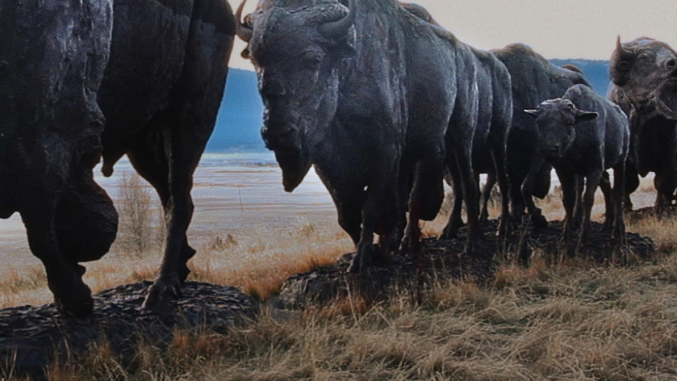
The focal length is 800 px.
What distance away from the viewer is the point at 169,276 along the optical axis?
17.8 ft

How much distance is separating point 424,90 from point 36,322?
4269 millimetres

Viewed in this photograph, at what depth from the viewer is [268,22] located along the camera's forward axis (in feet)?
19.3

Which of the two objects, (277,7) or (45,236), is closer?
(45,236)

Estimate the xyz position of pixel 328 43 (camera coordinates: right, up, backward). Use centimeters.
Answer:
(-9, 111, -606)

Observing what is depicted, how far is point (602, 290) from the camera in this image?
779 cm

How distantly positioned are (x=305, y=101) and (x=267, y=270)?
10.3 feet

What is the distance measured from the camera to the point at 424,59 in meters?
7.53

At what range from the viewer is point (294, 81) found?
579cm

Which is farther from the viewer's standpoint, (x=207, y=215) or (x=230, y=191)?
(x=230, y=191)

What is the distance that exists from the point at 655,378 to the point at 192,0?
138 inches

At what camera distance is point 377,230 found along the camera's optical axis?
7.27 m

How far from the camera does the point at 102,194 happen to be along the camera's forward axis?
4.26m

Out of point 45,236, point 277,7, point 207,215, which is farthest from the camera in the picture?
point 207,215

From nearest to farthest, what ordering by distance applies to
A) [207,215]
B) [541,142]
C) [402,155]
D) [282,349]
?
[282,349] < [402,155] < [541,142] < [207,215]

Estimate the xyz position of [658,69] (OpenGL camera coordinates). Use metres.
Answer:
(4.81, 1.92, -13.46)

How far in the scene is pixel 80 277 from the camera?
462cm

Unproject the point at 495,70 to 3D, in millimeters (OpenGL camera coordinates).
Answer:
(1903, 1527, -10514)

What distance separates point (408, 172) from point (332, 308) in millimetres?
2378

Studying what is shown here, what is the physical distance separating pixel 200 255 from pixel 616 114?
19.4 ft

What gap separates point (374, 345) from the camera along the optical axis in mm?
5069

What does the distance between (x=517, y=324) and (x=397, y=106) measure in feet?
6.37
